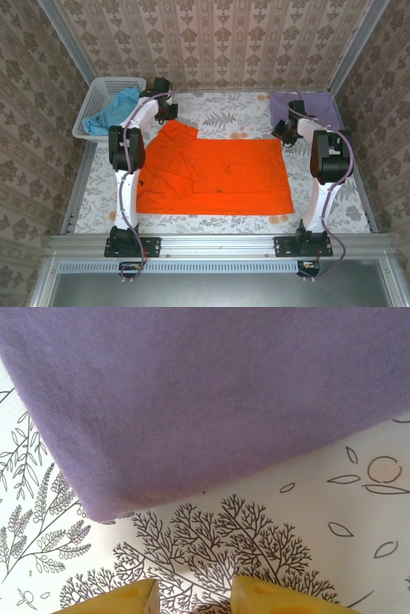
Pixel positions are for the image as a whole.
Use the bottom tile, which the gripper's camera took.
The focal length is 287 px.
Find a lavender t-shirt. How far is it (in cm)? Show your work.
Pixel: (207, 395)
Endpoints: (30, 414), (398, 414)
Apparent size = 398 - 30 = 368 px
True size ≈ 9.2 cm
Distance = focal length × true size / apparent size = 287 × 9.2 / 368 = 7.2 cm
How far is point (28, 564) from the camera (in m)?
0.126
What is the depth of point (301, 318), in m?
0.060
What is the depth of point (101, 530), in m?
0.109
